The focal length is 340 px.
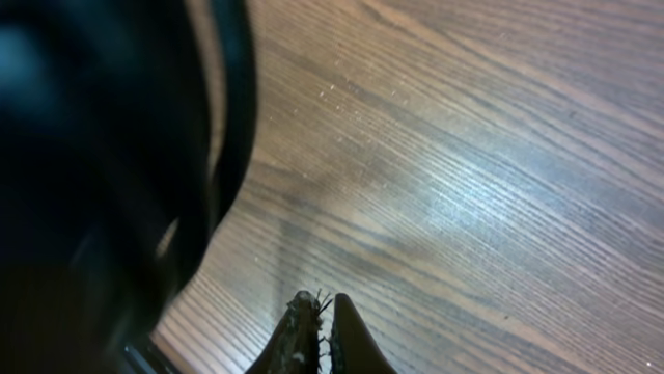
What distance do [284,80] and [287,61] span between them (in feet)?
0.060

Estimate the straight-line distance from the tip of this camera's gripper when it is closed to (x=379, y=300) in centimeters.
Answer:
17.4

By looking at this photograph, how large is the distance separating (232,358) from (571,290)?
0.262 meters

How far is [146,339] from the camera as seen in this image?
1.012 feet

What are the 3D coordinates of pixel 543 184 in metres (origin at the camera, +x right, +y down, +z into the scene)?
(0.150, -0.001, 0.234)

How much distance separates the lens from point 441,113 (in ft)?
0.861

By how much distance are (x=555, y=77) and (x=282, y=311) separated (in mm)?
275

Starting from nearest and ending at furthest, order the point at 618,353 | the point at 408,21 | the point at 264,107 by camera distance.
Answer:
the point at 618,353 < the point at 408,21 < the point at 264,107

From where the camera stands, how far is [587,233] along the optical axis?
22.2 centimetres

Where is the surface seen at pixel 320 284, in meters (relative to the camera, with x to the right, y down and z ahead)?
(-0.007, 0.080, 0.271)

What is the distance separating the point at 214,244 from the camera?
30.5cm

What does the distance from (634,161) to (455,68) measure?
135 millimetres

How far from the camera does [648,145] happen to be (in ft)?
0.720

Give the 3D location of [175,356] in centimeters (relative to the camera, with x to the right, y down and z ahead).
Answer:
(-13.8, 15.5, 30.1)

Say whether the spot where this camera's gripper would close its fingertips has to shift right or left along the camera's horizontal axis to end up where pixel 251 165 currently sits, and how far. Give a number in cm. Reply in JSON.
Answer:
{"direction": "left", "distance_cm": 7.0}

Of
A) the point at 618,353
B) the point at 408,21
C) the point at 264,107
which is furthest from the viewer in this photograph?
the point at 264,107

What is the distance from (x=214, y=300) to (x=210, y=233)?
0.060m

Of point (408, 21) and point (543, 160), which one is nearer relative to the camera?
point (543, 160)

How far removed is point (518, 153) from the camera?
24.2cm

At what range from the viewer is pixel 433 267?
0.248 m

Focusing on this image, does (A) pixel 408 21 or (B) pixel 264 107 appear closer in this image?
(A) pixel 408 21

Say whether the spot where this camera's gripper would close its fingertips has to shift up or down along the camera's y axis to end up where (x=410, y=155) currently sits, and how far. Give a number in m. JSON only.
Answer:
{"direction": "up", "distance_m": 0.058}

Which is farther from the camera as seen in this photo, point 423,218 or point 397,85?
point 397,85

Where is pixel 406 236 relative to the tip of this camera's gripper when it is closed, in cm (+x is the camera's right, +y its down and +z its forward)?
(5.9, 0.4, 16.2)

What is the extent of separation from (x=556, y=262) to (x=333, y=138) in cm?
18.6

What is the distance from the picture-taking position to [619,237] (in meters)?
0.217

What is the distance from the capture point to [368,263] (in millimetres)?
262
